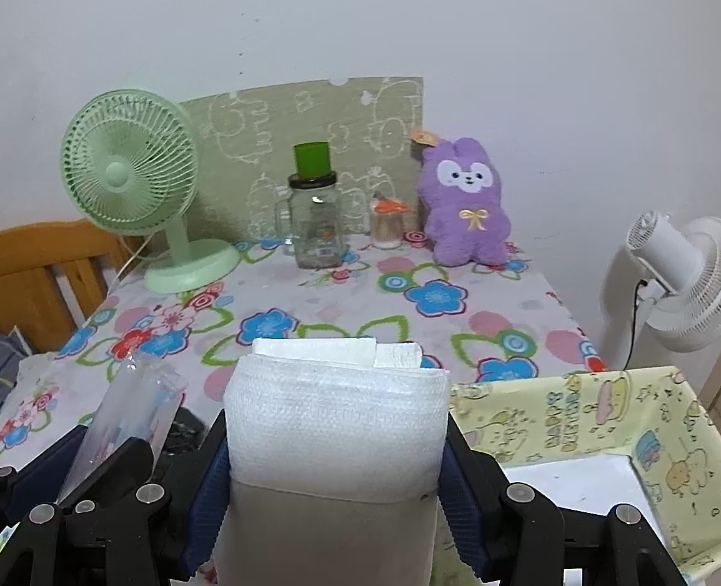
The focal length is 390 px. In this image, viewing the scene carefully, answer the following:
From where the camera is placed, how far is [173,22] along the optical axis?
494 mm

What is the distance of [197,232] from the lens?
702mm

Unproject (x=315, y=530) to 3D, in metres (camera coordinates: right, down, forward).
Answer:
(-0.011, 0.063, 0.088)

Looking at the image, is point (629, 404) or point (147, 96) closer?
point (629, 404)

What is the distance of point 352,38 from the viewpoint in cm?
53.7

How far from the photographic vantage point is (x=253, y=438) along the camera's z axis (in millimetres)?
90

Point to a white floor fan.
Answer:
(680, 285)

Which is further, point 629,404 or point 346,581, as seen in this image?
point 629,404

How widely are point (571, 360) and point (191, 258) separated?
1.916ft

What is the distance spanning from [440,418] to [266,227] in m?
0.662

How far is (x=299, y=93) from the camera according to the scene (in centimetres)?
58.4

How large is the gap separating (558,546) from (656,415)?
0.262 m

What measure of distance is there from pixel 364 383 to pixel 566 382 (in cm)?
18.9

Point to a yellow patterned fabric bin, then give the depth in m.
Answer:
(650, 428), 0.228 m

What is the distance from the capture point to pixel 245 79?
56.5cm

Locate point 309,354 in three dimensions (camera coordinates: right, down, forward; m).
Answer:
(-0.014, 0.017, 0.106)

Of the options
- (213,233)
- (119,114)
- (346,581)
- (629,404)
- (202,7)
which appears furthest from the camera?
(213,233)

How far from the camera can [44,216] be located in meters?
0.651

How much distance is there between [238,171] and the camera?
64.8cm
